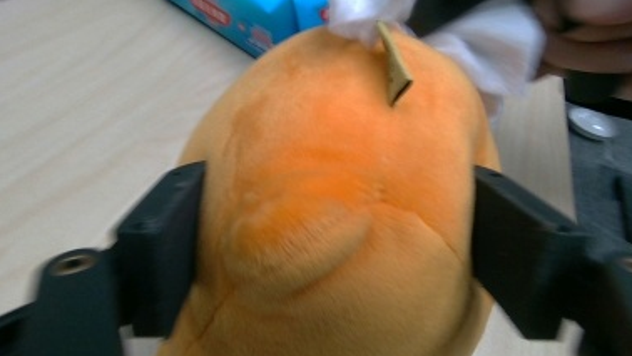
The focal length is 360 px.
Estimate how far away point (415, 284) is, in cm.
7.2
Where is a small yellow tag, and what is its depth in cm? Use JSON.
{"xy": [400, 76], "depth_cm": 7.9}
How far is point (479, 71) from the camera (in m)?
0.117
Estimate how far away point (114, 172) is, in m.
0.203
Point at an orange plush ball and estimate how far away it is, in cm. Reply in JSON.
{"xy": [335, 281], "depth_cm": 6.9}
